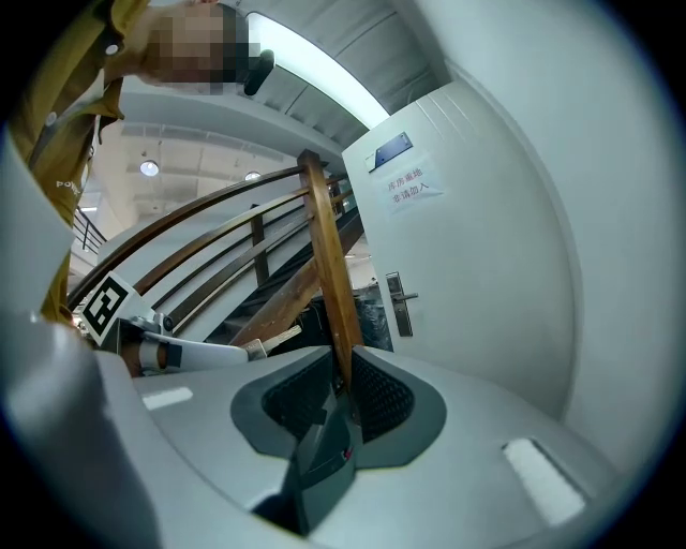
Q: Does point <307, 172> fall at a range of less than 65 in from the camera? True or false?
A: true
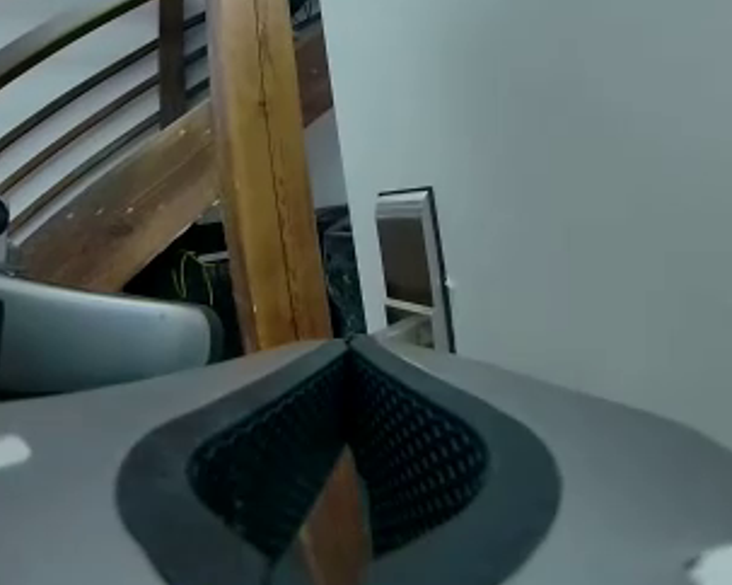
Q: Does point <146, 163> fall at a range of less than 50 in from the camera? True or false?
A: true
